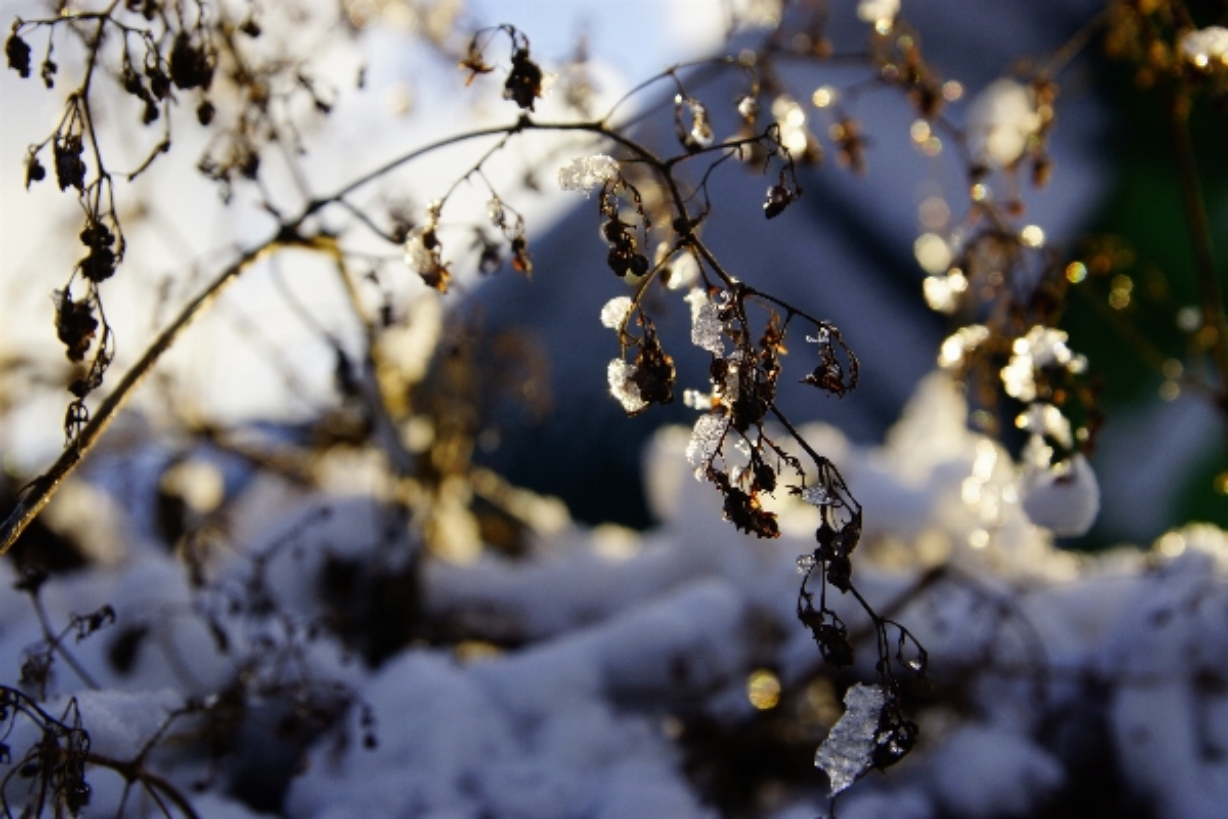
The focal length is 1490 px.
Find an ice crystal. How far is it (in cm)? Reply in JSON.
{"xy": [852, 738], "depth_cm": 19.6}
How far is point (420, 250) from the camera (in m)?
0.213
